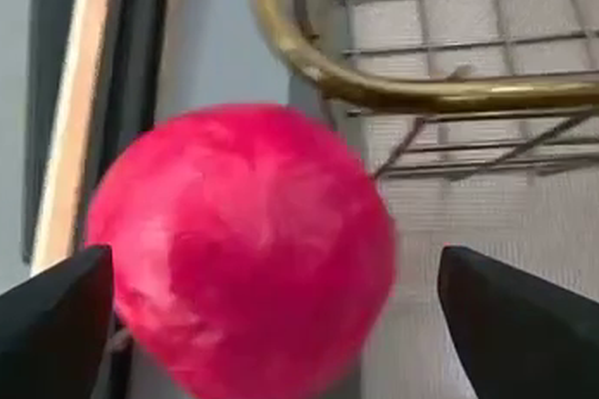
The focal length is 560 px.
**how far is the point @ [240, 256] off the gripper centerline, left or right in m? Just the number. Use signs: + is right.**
-0.007

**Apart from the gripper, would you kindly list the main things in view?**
There is a rounded pinkish-red object, a wire rack or basket with a brass-coloured rim, and a pale wood-coloured strip beside some dark edges.

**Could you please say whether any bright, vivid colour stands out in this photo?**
Yes, a bright, vivid colour stands out near the middle of the photo.

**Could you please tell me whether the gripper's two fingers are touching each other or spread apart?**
Spread apart

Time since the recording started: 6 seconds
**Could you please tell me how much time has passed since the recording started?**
6 seconds have passed since the recording started.

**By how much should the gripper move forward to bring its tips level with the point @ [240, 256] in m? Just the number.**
0.005

